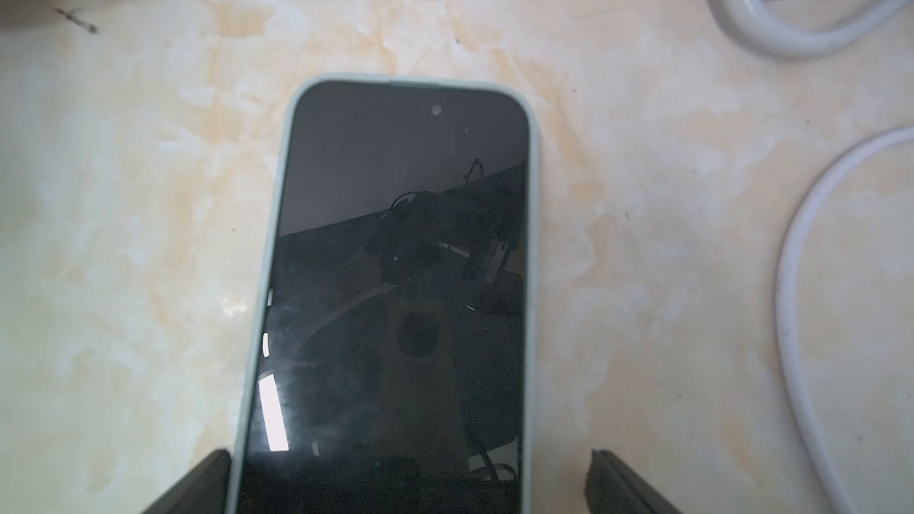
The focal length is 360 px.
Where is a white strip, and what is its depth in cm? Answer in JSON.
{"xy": [267, 385], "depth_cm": 9.4}
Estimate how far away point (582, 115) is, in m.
0.117
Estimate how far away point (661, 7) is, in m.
0.125
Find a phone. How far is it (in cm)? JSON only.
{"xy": [382, 453], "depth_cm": 9.0}
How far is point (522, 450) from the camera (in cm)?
9.2
